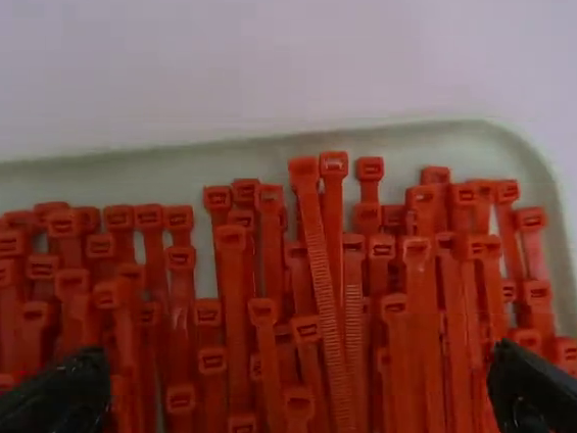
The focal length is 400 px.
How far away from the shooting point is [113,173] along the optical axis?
13.3cm

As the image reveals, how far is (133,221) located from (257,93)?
0.206 feet

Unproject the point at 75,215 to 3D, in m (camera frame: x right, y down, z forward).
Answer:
(-0.066, 0.000, 0.125)

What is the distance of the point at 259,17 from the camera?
151 millimetres

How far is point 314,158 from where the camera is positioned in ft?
0.414

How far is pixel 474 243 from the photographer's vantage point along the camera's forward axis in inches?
5.14

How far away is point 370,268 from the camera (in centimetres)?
12.7

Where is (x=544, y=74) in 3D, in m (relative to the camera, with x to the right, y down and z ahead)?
(0.104, -0.058, 0.157)

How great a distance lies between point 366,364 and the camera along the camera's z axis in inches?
4.92

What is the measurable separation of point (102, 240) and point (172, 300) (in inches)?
1.14

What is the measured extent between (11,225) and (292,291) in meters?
0.091

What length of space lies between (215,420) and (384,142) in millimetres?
108

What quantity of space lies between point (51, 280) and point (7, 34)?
9.0cm

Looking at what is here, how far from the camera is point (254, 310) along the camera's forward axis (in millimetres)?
126

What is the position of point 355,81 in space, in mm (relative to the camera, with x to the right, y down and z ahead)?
(26, -51, 150)

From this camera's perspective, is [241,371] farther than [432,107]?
No

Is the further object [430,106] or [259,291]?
[430,106]

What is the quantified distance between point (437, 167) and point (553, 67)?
0.072 meters

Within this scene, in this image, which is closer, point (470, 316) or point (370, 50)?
point (470, 316)

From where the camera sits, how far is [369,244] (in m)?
0.126

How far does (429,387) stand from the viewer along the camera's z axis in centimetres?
12.5
